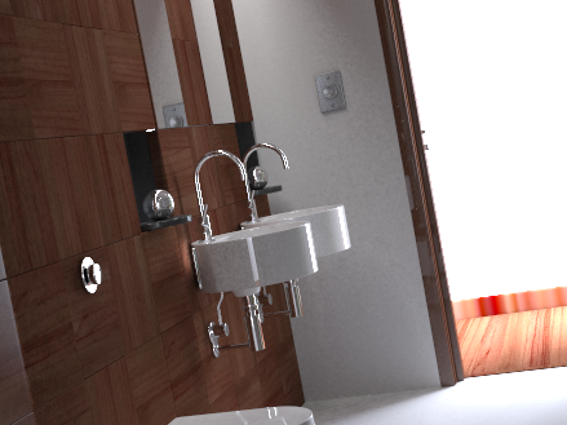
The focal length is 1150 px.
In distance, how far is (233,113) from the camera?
2.46 meters

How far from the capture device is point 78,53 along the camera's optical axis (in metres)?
2.53

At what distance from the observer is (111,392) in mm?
2590

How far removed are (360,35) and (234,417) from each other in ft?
2.87

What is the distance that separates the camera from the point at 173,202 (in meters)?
2.51

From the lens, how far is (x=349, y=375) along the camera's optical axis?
8.06ft

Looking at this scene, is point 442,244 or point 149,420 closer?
point 442,244

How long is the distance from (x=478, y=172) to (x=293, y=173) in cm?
38

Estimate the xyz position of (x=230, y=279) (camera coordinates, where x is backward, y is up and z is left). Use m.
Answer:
(-2.50, -0.15, 0.12)

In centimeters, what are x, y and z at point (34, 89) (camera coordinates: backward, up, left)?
(-256, 28, 56)

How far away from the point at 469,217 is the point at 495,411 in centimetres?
41

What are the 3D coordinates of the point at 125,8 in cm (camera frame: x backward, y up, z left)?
(-249, 45, 34)

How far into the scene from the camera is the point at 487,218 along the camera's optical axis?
7.74 feet

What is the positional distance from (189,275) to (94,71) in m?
0.50

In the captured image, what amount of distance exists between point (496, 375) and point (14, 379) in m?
1.07

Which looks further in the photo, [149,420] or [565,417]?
[149,420]

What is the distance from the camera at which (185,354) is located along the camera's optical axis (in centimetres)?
254

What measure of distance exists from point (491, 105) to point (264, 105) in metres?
0.47

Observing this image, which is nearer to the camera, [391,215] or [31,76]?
[391,215]

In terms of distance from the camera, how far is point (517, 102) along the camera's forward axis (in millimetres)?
2325

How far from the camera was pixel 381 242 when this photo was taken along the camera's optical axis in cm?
241
